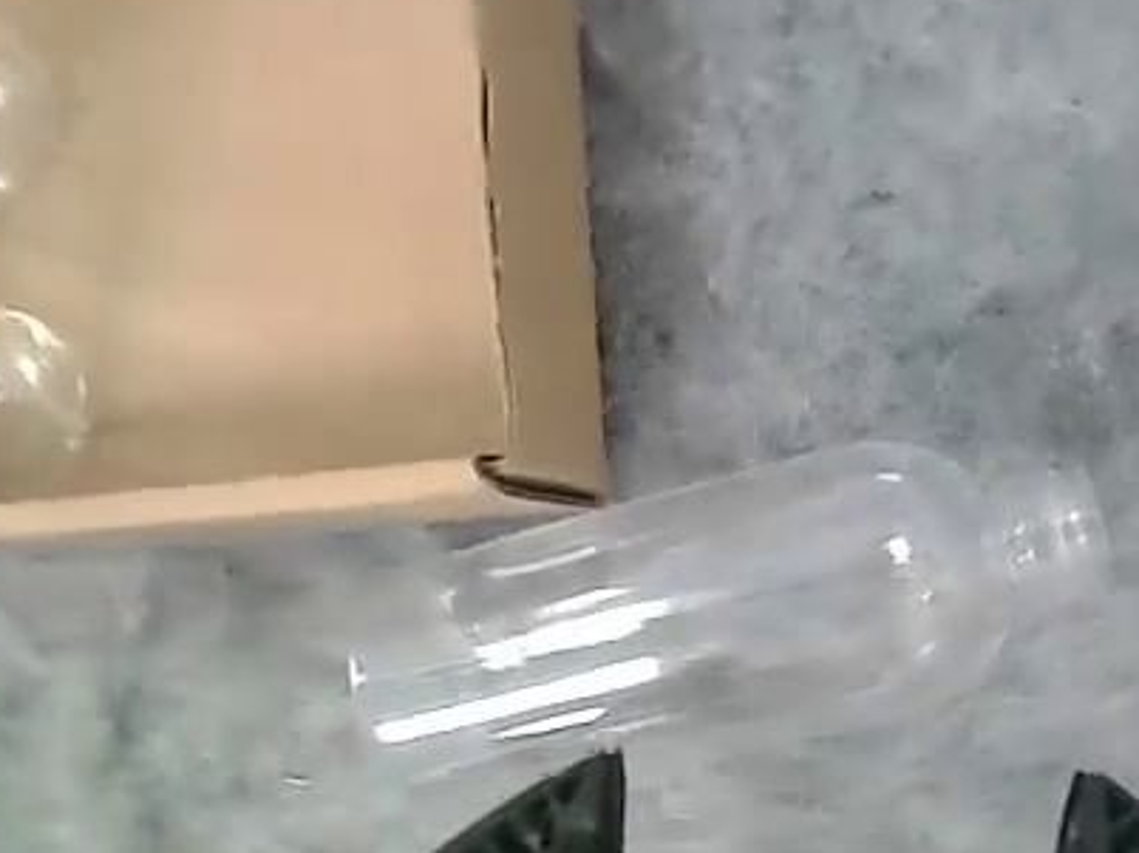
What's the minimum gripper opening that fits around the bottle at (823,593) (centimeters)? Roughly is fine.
roughly 5 centimeters
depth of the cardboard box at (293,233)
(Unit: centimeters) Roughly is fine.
It's roughly 24 centimeters from the lens.
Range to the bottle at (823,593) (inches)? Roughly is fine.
Its depth is about 9 inches.
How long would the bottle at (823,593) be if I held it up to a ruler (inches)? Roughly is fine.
5 inches, roughly.
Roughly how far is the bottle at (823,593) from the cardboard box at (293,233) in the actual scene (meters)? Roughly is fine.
0.12 meters or so.
